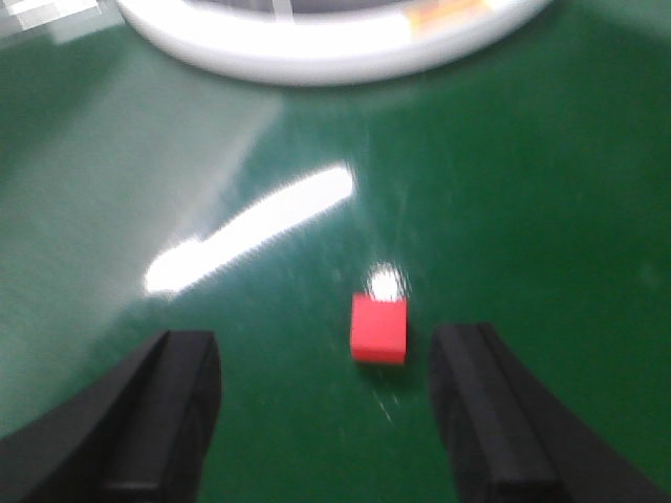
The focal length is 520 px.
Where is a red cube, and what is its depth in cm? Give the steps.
Location: (379, 320)
Edges: (377, 361), (381, 301)
Apparent size = sqrt((381 - 377)**2 + (361 - 301)**2) = 60 px
Actual size ~ 4.0 cm
Depth = focal length * actual size / apparent size = 520 * 4.0 / 60 = 34.7 cm
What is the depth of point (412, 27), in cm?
46.3
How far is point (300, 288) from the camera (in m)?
0.39
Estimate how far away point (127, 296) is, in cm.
40.1
